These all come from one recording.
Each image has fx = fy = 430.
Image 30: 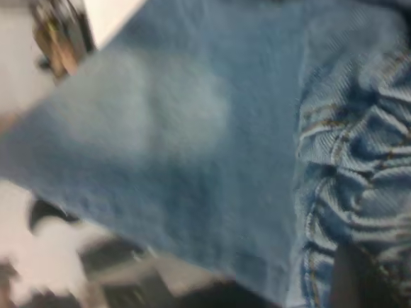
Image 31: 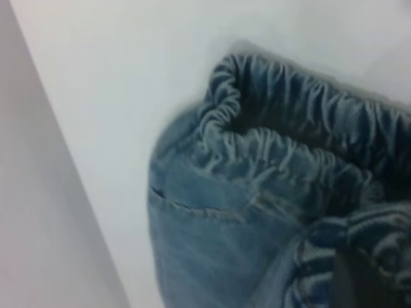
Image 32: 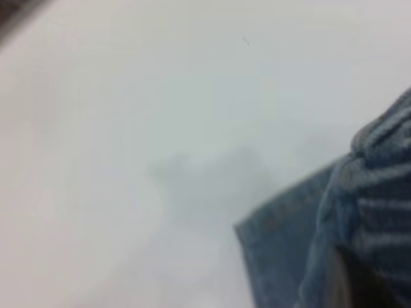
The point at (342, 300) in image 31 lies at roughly 11 centimeters from the camera.
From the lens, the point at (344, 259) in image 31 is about 11 centimeters away.
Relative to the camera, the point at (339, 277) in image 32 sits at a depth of 11 centimeters.
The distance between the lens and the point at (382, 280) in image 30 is 10 centimeters.
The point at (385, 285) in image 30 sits 10 centimeters from the camera.
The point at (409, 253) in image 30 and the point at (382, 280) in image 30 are 2 centimeters apart.
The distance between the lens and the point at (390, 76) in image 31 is 19 centimeters.
